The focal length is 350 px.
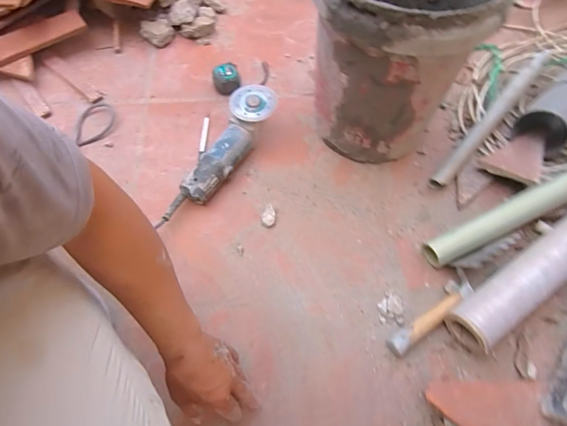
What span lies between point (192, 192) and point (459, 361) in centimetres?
54.5

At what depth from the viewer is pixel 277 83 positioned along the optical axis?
0.890 m

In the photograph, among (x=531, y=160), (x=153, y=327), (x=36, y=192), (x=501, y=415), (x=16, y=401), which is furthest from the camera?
(x=531, y=160)

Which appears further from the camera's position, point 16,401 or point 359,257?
point 359,257

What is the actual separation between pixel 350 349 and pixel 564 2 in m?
1.307

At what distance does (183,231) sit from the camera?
66.4cm

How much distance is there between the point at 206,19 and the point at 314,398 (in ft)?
3.109

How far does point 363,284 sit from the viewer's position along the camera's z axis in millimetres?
639

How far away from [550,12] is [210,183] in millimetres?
1253

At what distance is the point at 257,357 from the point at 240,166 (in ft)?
1.246

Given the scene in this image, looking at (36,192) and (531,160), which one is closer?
(36,192)

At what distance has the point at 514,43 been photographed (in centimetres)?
100.2

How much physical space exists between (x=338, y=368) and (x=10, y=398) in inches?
17.31

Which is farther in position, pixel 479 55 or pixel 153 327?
pixel 479 55

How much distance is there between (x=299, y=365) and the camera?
1.870ft

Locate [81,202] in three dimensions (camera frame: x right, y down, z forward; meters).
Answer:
(-0.155, -0.008, 0.270)

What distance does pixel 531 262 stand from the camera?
1.984 ft

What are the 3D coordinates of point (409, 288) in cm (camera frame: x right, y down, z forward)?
(23.0, 13.8, 64.2)

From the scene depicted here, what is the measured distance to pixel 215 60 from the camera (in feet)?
3.032

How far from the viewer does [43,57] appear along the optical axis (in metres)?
0.872

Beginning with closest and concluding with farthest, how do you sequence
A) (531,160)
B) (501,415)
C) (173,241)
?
1. (501,415)
2. (173,241)
3. (531,160)

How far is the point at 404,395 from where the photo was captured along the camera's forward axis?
54.6 centimetres

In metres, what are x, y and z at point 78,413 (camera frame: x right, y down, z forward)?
(-0.158, 0.154, 0.271)
